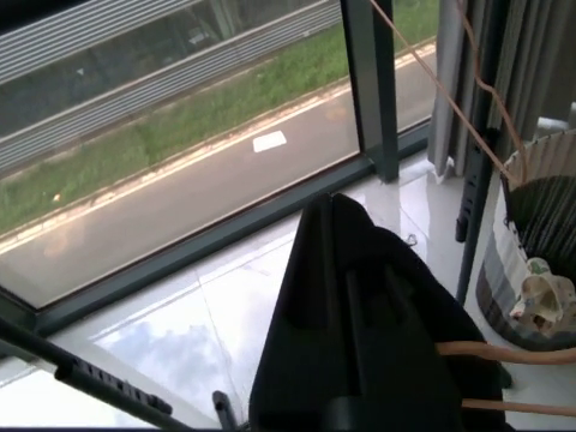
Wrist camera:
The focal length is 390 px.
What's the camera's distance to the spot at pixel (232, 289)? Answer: Around 135.4 cm.
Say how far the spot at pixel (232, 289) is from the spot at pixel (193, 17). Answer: 84.5 cm or so.
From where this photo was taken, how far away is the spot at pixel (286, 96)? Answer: Close to 127.3 cm.
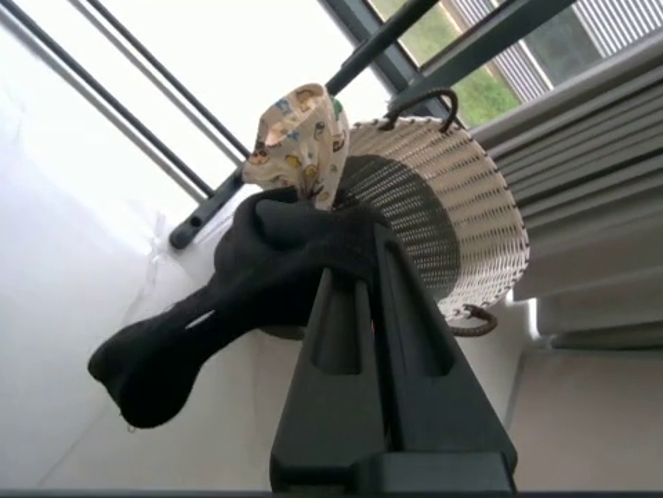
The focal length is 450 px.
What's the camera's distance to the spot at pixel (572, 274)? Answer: Around 130.1 cm.
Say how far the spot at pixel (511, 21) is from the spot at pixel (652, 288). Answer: 81.4 cm or so.
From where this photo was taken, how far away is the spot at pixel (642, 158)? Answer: Close to 100.9 cm.
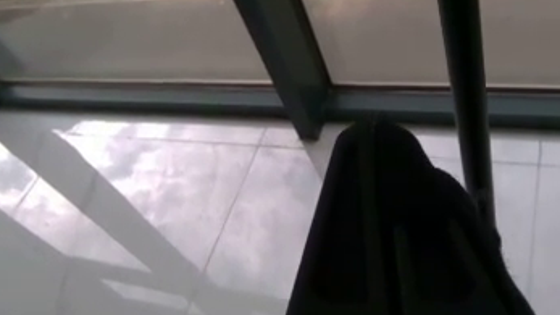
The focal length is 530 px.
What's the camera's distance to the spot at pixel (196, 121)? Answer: Around 165.4 cm.
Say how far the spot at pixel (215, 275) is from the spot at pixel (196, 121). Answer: 53.2 cm or so.
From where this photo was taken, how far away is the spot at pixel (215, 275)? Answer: Close to 132.1 cm.
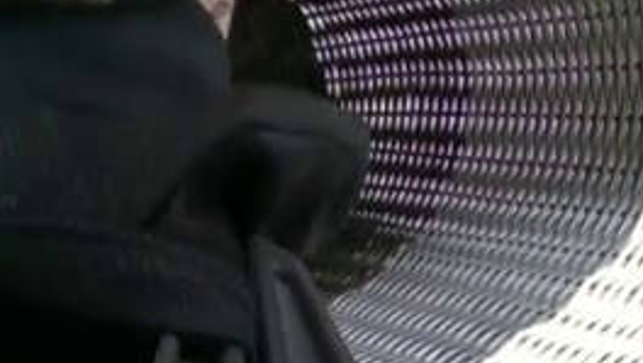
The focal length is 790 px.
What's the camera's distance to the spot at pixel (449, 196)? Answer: Around 62.9 cm.
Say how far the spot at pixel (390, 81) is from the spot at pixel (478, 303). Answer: 22.0 cm or so.
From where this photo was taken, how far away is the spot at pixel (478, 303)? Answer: Close to 51.8 cm.
